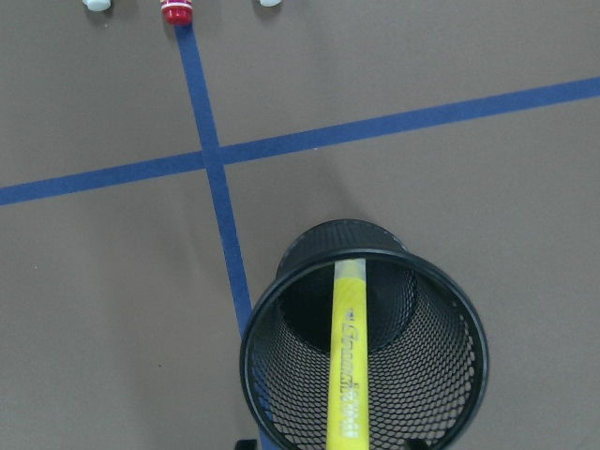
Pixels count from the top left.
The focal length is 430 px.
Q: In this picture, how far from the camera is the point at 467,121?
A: 23.4 centimeters
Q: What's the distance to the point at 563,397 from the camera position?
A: 25.5 centimeters
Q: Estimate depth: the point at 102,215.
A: 25.0 centimeters
